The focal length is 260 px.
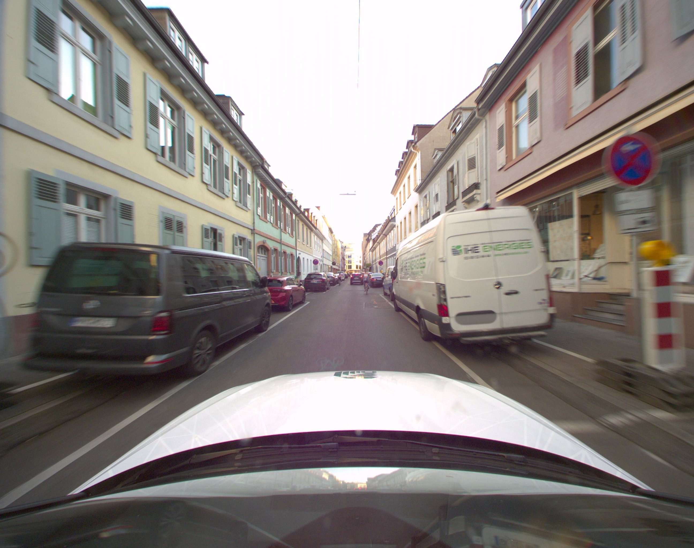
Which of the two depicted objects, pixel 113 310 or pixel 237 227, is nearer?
pixel 113 310

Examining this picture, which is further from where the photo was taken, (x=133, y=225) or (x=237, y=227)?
(x=237, y=227)

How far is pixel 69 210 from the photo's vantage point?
5.67 m

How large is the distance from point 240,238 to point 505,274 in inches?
512

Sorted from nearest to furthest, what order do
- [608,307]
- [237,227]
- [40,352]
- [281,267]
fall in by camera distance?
[40,352], [608,307], [237,227], [281,267]

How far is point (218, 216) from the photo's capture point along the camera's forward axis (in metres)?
11.6

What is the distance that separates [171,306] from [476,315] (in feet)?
15.1

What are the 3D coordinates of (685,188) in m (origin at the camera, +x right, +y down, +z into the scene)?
(6.32, -1.58, 4.93)

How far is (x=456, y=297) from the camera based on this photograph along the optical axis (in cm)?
444

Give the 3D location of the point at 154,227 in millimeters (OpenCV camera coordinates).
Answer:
(-5980, -1336, 7853)

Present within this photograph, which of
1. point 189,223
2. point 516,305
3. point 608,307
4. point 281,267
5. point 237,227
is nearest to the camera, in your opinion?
point 516,305

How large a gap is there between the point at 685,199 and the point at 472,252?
4667mm

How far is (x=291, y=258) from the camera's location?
84.1 ft

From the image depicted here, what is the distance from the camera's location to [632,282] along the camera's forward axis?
5310 mm

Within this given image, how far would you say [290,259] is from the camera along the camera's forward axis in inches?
957

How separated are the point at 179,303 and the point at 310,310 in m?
7.48

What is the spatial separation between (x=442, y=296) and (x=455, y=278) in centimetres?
36

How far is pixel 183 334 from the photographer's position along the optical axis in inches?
141

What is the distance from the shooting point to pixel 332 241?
7587cm

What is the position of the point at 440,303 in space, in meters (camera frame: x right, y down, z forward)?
(1.53, 0.53, 4.48)

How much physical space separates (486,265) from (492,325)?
39.3 inches

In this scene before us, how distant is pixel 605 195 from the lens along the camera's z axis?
653 centimetres

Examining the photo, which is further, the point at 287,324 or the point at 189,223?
the point at 189,223
